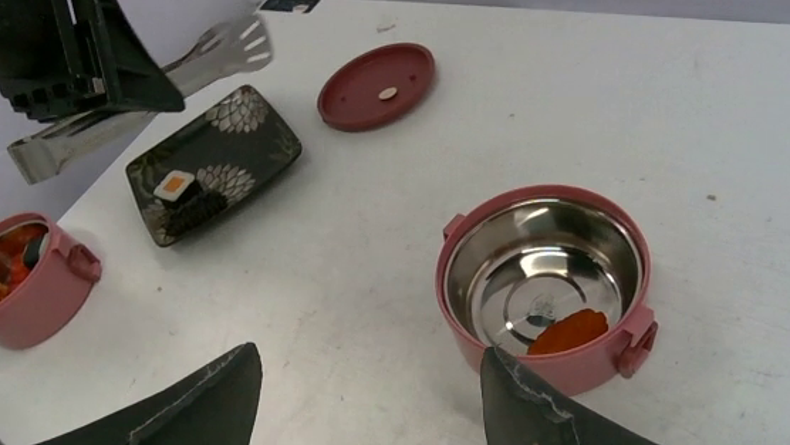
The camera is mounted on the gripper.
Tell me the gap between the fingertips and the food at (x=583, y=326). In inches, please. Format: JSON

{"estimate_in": 11.3}

